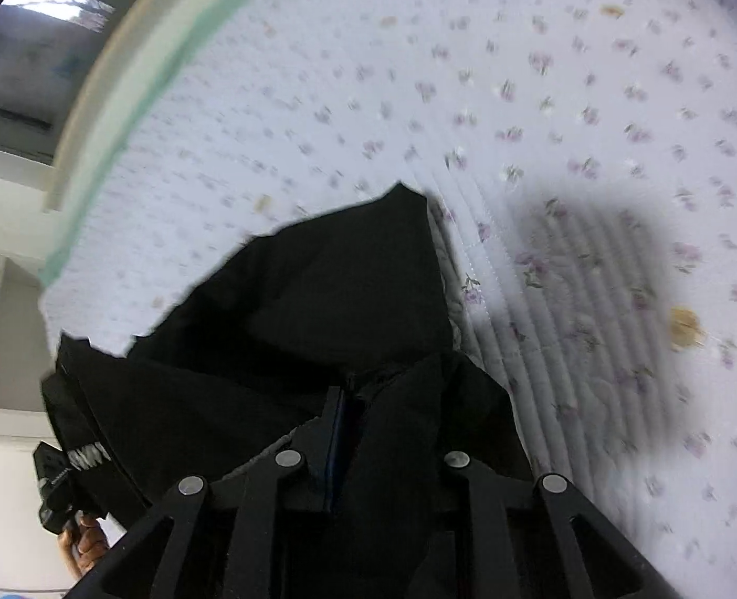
- Looking at this photo, what's the depth of the spot at pixel (408, 96)? Roughly is fine.
- around 19 cm
- What's the camera's distance to the spot at pixel (444, 50)? Roughly is fine.
- around 18 cm
- How far back from the lens is the spot at pixel (626, 175)? Roughly is fine.
- around 12 cm
- Relative to the spot at pixel (527, 240), how far back does the spot at pixel (266, 120) sit? Roughly is fine.
- around 12 cm
